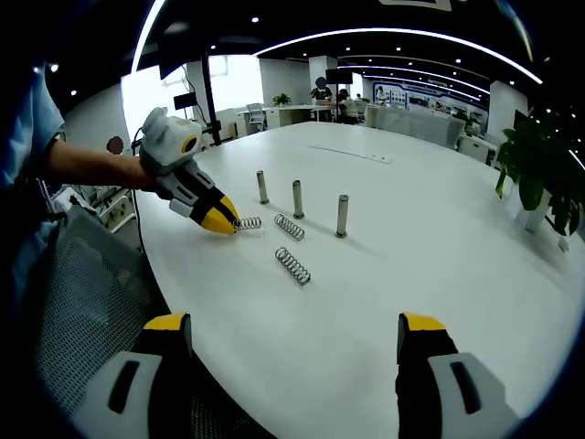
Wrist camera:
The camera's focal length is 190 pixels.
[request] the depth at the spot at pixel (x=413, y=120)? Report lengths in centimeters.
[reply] around 80.6 centimeters
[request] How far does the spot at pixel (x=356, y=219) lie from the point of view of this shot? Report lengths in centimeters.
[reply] around 28.0 centimeters
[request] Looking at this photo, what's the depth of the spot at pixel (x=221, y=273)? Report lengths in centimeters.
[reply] around 21.3 centimeters
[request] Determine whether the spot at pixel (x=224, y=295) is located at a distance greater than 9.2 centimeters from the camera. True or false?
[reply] true
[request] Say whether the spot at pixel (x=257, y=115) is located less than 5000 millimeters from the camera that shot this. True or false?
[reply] true
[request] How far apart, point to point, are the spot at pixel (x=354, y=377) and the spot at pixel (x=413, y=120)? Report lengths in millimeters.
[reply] around 1165 millimeters
